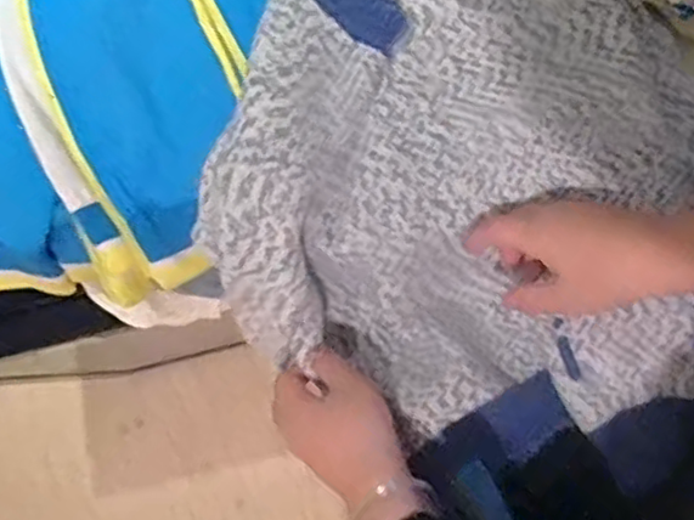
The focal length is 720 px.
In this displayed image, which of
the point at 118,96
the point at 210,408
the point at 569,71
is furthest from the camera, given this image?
the point at 210,408

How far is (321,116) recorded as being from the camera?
0.52 metres

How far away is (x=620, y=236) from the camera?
43.4cm

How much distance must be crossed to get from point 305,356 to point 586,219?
239 mm

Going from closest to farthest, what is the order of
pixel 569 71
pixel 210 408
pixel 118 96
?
pixel 569 71
pixel 118 96
pixel 210 408

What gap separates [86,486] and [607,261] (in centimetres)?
98.4

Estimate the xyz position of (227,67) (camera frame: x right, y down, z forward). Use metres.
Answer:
(-0.083, -0.144, 0.552)

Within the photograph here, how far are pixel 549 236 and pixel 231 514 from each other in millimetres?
824

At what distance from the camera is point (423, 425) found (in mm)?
546

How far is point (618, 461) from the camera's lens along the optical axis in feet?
1.71

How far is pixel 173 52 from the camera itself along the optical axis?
56.7 cm

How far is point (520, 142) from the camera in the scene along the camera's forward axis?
19.92 inches

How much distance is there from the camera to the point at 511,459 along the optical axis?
53.0 cm

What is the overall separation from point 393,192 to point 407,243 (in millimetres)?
39

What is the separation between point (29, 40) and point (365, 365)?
1.132 feet

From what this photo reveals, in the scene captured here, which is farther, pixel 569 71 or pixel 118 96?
pixel 118 96

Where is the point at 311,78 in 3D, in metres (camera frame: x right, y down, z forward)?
(-0.020, -0.127, 0.508)

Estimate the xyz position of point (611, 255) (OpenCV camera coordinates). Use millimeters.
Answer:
(166, -3, 426)

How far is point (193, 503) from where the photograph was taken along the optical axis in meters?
1.14

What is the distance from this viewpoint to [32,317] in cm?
85.0

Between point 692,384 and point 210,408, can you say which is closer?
point 692,384

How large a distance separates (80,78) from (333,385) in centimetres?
28.8
